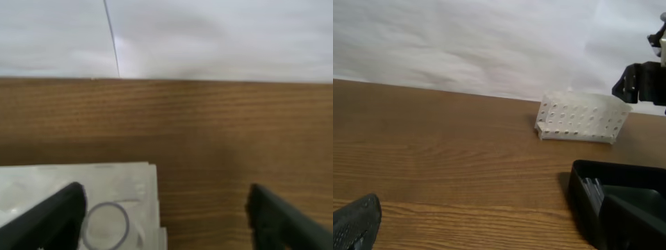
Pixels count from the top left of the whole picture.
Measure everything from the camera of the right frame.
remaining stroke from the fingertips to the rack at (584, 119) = 0.366 m
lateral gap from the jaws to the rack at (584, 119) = right 0.177 m
